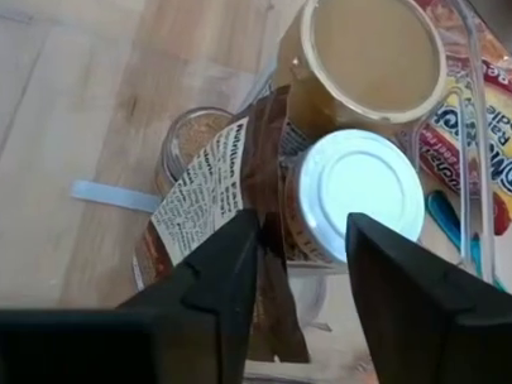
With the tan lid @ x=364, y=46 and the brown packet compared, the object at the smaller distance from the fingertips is the brown packet.
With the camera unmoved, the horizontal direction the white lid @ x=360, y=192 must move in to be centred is left.
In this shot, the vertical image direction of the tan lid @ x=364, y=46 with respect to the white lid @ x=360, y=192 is up.
